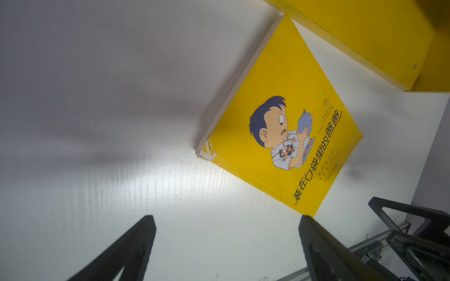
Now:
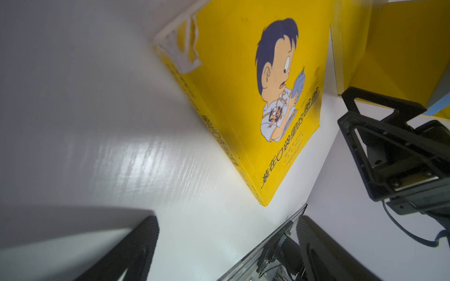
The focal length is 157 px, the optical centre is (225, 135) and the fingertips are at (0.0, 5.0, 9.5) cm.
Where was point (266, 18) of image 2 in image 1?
[250, 111]
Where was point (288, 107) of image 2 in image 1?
[300, 140]
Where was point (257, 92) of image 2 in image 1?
[260, 146]
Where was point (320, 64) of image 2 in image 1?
[327, 95]
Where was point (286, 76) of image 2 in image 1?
[285, 125]
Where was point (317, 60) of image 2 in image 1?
[321, 95]
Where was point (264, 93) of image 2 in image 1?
[267, 144]
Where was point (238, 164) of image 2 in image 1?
[264, 191]
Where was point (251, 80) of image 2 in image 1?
[252, 143]
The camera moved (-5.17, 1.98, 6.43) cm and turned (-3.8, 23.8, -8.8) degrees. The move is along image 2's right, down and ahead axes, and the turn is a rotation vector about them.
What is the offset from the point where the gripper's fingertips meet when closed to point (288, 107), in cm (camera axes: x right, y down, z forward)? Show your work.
Same point in image 1: (300, 140)
Lens distortion: small
Corrected for the turn = (300, 140) rotated by (3.8, -23.8, 8.8) degrees = (229, 135)
Parallax in x = 229 − 288 = -59 px
Pixels from centre = 229 − 225 = 4 px
Depth = (focal length × move right − pixels from centre × move ahead) ÷ parallax = (157 × (-5.17) − 4 × 6.43) ÷ (-59) = (-811.69 − 25.72) ÷ (-59) = -837.41 ÷ (-59) = 14.2 cm
Right of the camera = (x − centre x) × depth ÷ focal length = (288 − 225) × 14.2 ÷ 157 = 5.7 cm
Down from the camera = (y − centre y) × depth ÷ focal length = (107 − 135) × 14.2 ÷ 157 = -2.5 cm
Offset = (right, down, depth) − fingertips = (5.7, -2.5, 14.2) − (0.0, 5.0, 9.5) = (5.7, -7.5, 4.7) cm
Would the fingertips close on that exact spot? no
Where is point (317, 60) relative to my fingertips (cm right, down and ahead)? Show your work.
Same point in image 1: (321, 95)
Lens distortion: small
Corrected for the turn = (321, 95) rotated by (3.8, -23.8, 8.8) degrees = (252, 99)
Parallax in x = 252 − 317 = -65 px
Pixels from centre = 252 − 225 = 27 px
Depth = (focal length × move right − pixels from centre × move ahead) ÷ parallax = (157 × (-5.17) − 27 × 6.43) ÷ (-65) = (-811.69 − 173.61) ÷ (-65) = -985.3 ÷ (-65) = 15.2 cm
Right of the camera ≈ 8.9 cm
Down from the camera ≈ -6.8 cm
Offset = (right, down, depth) − fingertips = (8.9, -6.8, 15.2) − (0.0, 5.0, 9.5) = (8.9, -11.8, 5.7) cm
Would the fingertips close on that exact spot? no
